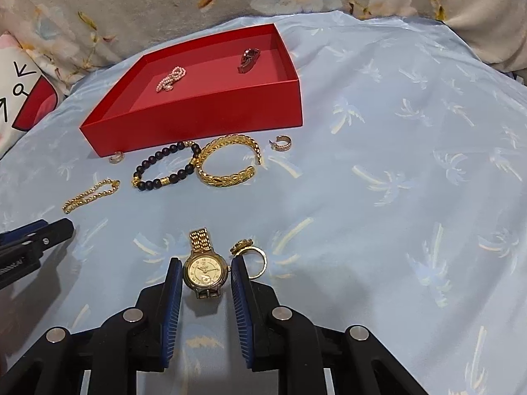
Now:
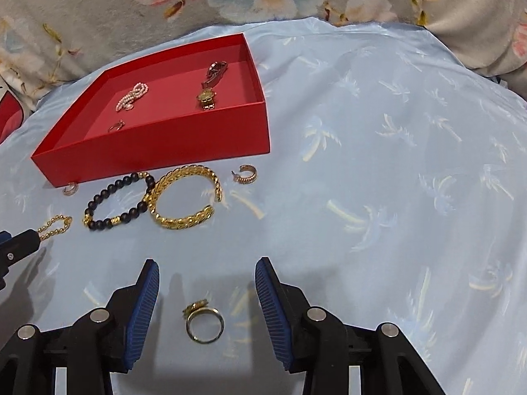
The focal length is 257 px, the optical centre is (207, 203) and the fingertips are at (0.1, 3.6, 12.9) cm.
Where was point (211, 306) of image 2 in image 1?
[255, 246]
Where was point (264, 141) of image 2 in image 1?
[297, 116]
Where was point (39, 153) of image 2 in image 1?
[86, 124]
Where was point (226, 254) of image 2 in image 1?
[267, 205]
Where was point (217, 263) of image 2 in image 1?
[260, 213]
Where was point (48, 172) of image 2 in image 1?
[94, 142]
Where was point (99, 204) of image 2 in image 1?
[147, 169]
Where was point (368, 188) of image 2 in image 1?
[388, 157]
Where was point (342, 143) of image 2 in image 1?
[365, 121]
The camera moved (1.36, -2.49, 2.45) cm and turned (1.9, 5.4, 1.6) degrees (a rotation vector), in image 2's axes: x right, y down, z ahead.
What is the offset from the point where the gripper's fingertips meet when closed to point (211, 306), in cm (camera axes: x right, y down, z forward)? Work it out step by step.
In image 1: (255, 246)
Lens distortion: too large to triangulate
Depth by eye ≈ 13.5 cm
Right of the camera ≈ 0.2 cm
Down from the camera ≈ 5.8 cm
Offset = (right, down, depth) − fingertips = (0.2, 5.8, 13.5) − (0.1, 3.6, 12.9) = (0.1, 2.2, 0.6) cm
Between the fingers? no
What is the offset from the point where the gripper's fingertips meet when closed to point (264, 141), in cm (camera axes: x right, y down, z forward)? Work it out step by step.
In image 1: (297, 116)
Lens distortion: too large to triangulate
Depth by eye ≈ 20.0 cm
Right of the camera ≈ 4.6 cm
Down from the camera ≈ -5.0 cm
Offset = (right, down, depth) − fingertips = (4.6, -5.0, 20.0) − (0.1, 3.6, 12.9) = (4.5, -8.6, 7.1) cm
Between the fingers? no
